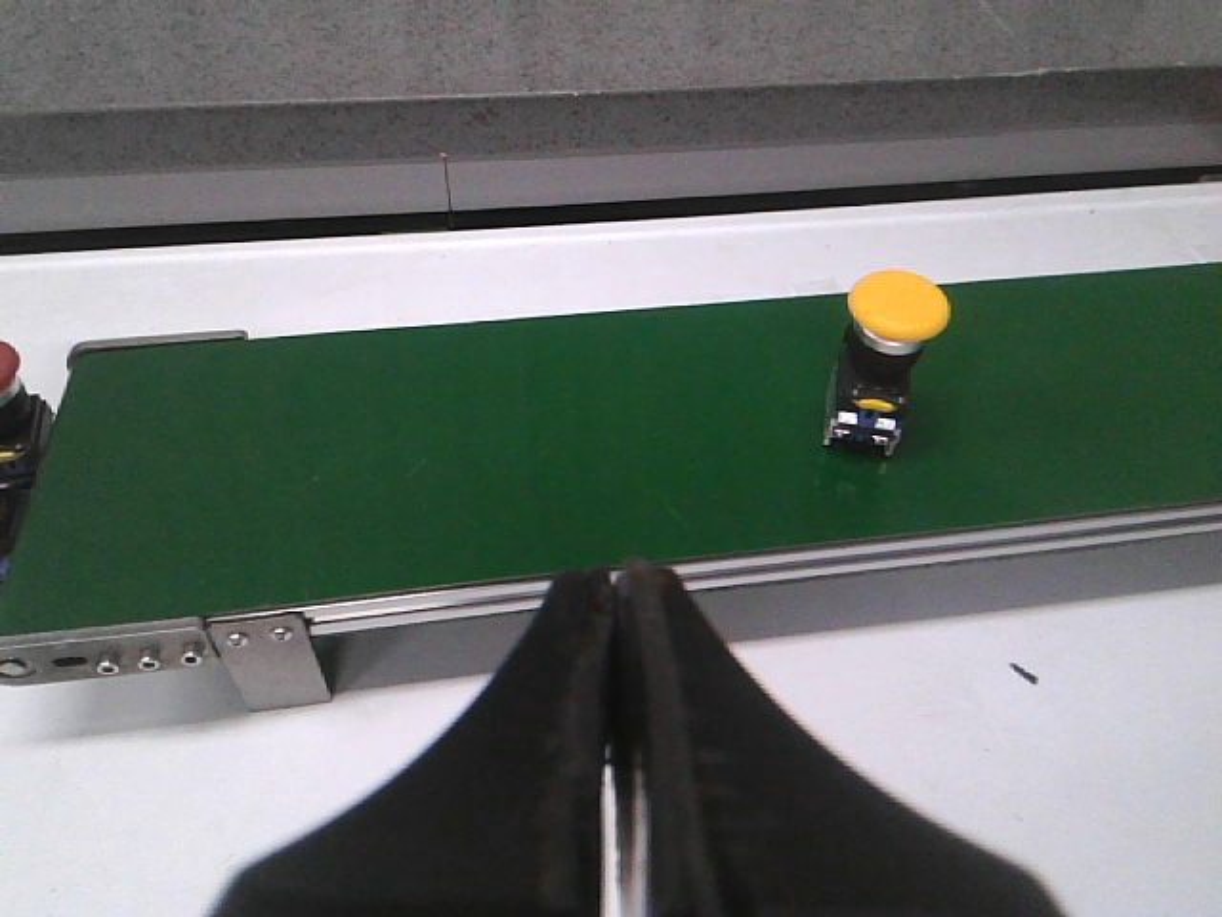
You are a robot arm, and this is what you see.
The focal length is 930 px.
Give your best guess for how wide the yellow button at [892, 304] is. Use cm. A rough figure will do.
4cm
